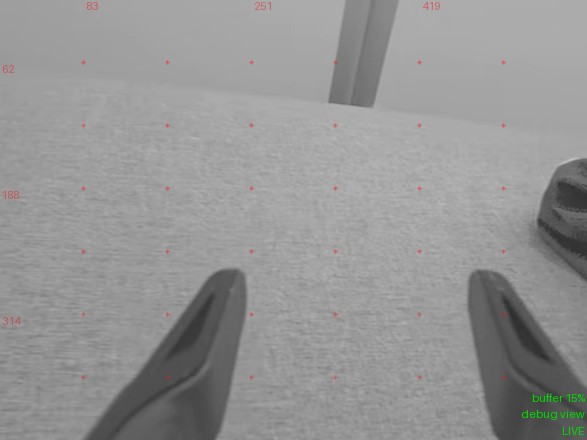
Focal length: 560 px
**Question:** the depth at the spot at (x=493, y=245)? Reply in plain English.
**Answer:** Measured from the camera, the spot at (x=493, y=245) is 0.301 metres away.

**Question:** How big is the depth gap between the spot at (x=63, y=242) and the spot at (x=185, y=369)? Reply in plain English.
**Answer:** From the camera, the spot at (x=63, y=242) is more distant than the spot at (x=185, y=369) by 0.177 metres.

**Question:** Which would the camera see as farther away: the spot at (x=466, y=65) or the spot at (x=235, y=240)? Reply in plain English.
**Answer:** Between the spot at (x=466, y=65) and the spot at (x=235, y=240), the more distant from the lens is the spot at (x=466, y=65).

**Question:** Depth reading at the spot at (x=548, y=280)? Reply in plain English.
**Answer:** Measured from the camera, the spot at (x=548, y=280) is 0.281 metres away.

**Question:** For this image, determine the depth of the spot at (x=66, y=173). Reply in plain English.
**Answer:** From the viewpoint of this photo, the spot at (x=66, y=173) is 0.305 metres away.

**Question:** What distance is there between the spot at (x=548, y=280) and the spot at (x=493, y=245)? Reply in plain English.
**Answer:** Between the spot at (x=548, y=280) and the spot at (x=493, y=245), the distance is 0.035 metres.

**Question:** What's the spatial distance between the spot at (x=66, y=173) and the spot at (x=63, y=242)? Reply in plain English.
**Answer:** The distance from the spot at (x=66, y=173) to the spot at (x=63, y=242) is 0.060 metres.

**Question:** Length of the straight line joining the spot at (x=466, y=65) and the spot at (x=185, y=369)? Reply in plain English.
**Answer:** The spot at (x=466, y=65) and the spot at (x=185, y=369) sit about 0.790 metres from each other.

